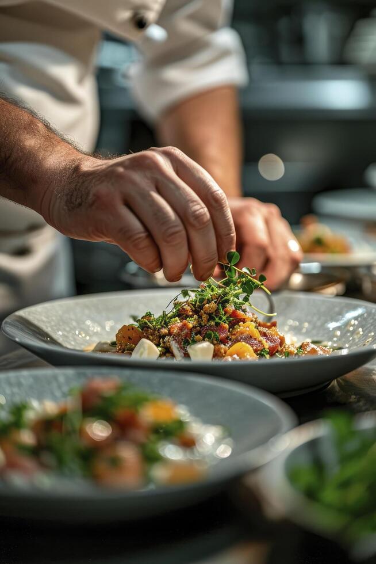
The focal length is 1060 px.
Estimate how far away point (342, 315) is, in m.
0.92
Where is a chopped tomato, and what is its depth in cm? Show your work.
Position in the image: (119, 465)
Endpoints: (92, 462), (144, 468)
Apparent size = sqrt((144 - 92)**2 + (468 - 462)**2) = 52 px
True size ~ 2.8 cm
Depth = focal length * true size / apparent size = 1060 * 2.8 / 52 = 57.1 cm
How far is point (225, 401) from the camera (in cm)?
64.3
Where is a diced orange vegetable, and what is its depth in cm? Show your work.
Position in the image: (179, 472)
Endpoints: (153, 473), (205, 471)
Apparent size = sqrt((205 - 153)**2 + (473 - 471)**2) = 52 px
True size ~ 2.8 cm
Depth = focal length * true size / apparent size = 1060 * 2.8 / 52 = 57.1 cm
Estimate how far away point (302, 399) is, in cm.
77.2
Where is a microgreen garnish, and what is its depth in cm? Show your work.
Position in the image: (213, 294)
Endpoints: (139, 328), (264, 276)
Apparent size = sqrt((264 - 139)**2 + (328 - 276)**2) = 135 px
True size ~ 11.1 cm
Depth = focal length * true size / apparent size = 1060 * 11.1 / 135 = 87.2 cm
